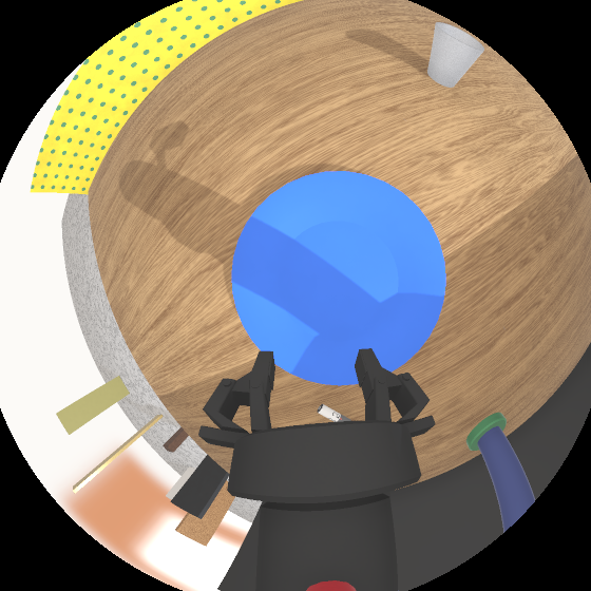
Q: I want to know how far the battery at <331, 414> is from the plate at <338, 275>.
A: 18.1 cm
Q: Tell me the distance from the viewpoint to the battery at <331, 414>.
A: 22.8 cm
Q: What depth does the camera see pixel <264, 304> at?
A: 21.9 cm
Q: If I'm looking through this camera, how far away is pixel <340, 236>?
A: 19.1 cm
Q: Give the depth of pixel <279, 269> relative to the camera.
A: 21.4 cm
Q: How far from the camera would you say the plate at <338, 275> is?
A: 20.0 cm
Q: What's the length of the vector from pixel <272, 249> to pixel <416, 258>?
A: 15.0 cm
